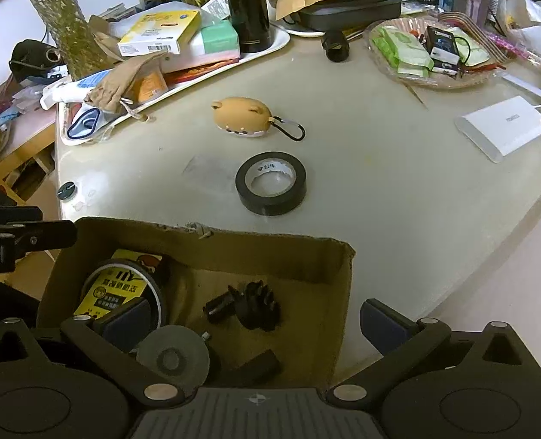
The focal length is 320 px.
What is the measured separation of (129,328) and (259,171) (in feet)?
0.858

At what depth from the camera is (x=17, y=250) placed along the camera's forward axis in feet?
0.434

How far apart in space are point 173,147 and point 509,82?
56.6 centimetres

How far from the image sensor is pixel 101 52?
49.6 centimetres

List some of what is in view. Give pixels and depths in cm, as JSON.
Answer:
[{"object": "counter", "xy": [411, 200], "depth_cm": 31.2}, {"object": "cardboard box", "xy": [329, 264], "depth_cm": 23.4}, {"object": "tape roll", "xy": [271, 183], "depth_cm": 34.5}]

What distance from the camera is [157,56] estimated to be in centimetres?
40.3

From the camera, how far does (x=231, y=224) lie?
322 mm

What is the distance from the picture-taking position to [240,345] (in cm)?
24.6

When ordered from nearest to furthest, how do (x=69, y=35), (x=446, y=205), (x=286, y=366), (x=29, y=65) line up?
(x=286, y=366) < (x=446, y=205) < (x=69, y=35) < (x=29, y=65)

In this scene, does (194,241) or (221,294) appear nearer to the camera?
(194,241)

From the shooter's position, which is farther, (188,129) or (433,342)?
(188,129)

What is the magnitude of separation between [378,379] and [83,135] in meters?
0.475

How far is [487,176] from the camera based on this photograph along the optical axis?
0.317m

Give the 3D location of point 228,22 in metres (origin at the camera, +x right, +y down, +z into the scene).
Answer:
(-0.069, -0.343, 0.478)

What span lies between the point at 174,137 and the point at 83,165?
0.148 m

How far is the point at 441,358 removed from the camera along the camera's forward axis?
7.4cm

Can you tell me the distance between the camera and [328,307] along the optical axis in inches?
9.73

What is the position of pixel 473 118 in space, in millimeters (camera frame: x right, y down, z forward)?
(263, -130, 340)
